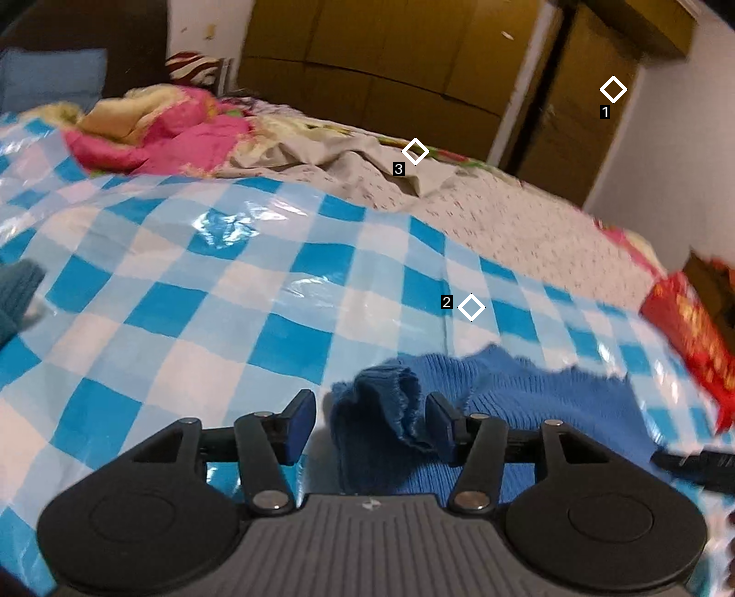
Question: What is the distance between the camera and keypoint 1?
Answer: ~179.3 cm

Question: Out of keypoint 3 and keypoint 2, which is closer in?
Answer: keypoint 2

